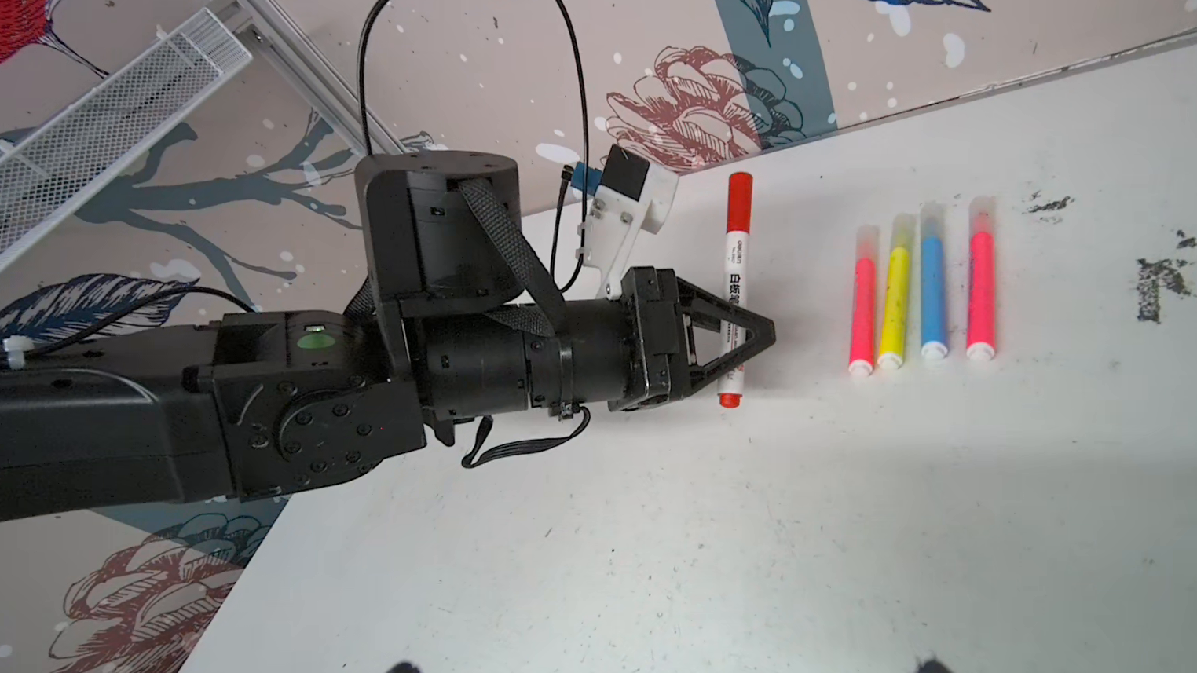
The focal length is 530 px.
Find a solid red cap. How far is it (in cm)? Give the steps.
Location: (739, 199)
Opposite edges: (739, 231), (740, 172)
Apparent span = sqrt((740 - 739)^2 + (231 - 172)^2) = 59 px
Actual span ≈ 3.7 cm
Distance from the camera = focal length * actual span / apparent span = 530 * 3.7 / 59 = 33.2 cm
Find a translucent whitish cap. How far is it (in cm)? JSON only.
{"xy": [867, 243], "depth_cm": 43.2}
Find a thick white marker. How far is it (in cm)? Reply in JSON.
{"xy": [735, 290], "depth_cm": 34.1}
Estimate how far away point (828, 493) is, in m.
0.335
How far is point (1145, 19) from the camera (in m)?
0.423
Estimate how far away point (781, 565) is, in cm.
32.5
